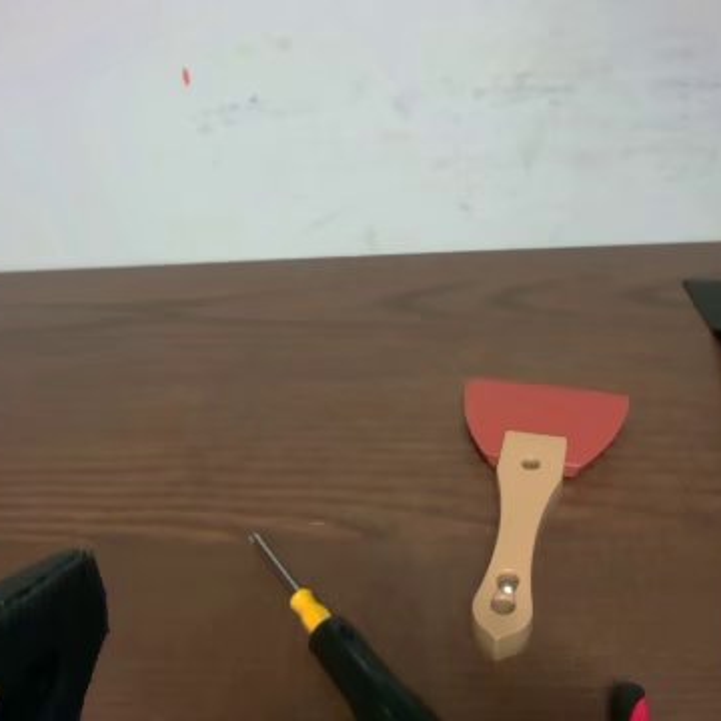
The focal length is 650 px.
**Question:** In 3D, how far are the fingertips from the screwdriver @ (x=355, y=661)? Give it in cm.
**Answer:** 17.5 cm

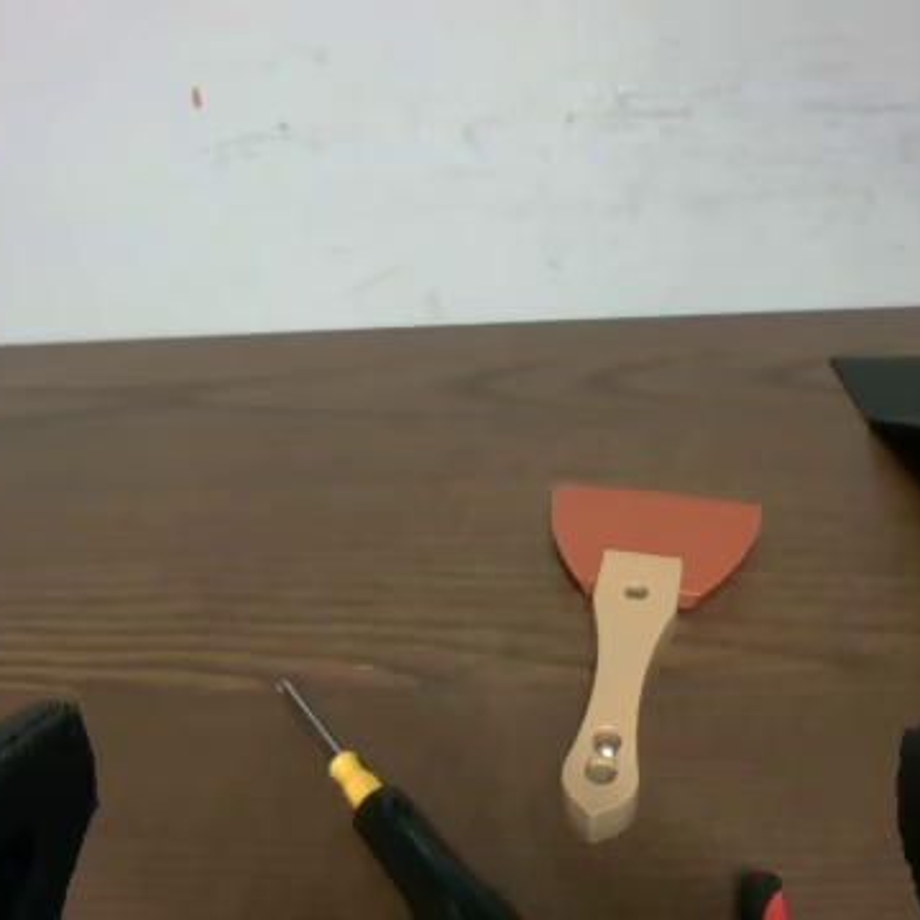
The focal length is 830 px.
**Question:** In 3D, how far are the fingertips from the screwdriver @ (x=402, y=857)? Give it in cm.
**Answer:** 17.6 cm

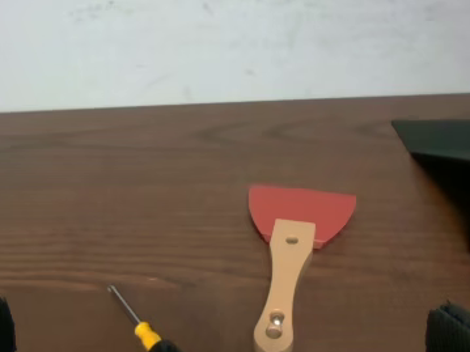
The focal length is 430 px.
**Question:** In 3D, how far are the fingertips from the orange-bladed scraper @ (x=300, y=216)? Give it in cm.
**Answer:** 27.6 cm

